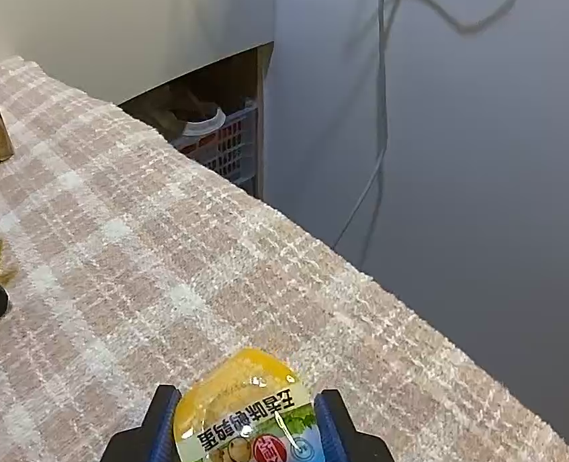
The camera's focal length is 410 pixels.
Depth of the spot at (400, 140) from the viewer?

57.2 cm

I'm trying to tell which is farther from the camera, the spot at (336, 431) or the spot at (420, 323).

The spot at (420, 323)

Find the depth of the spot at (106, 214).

17.4 cm

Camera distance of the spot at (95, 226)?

16.9 cm

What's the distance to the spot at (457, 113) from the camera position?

48.2 cm

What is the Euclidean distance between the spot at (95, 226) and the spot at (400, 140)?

49.2 cm

